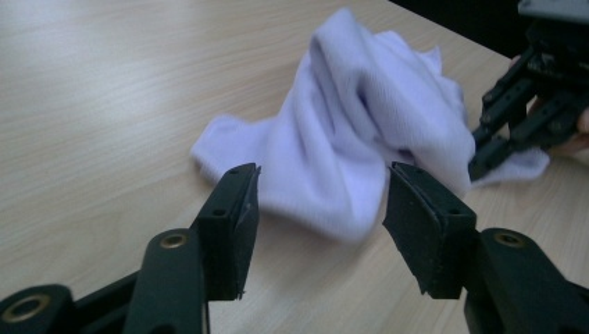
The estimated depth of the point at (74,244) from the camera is 16.1 centimetres.
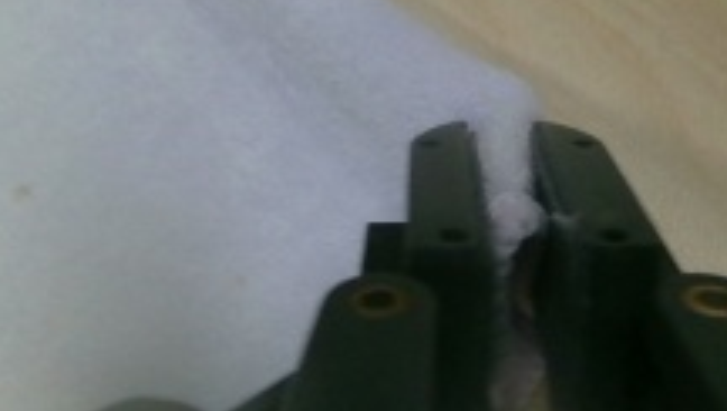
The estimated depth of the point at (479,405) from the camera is 7.9 centimetres.
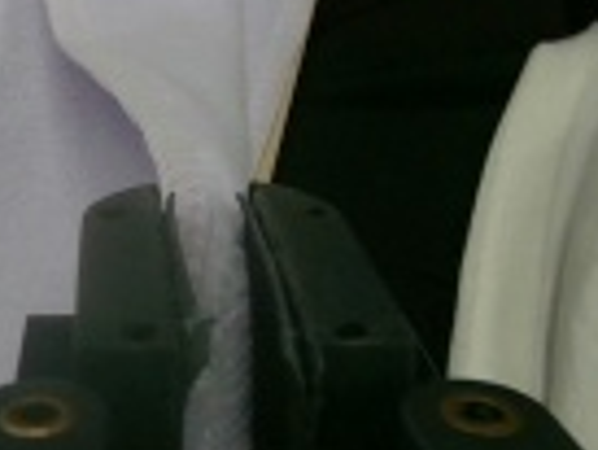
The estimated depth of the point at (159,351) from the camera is 7.6 centimetres.
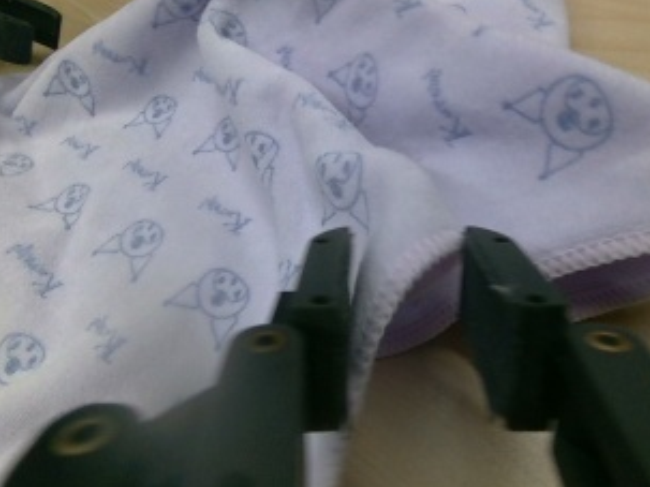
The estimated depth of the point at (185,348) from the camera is 15.1 centimetres.
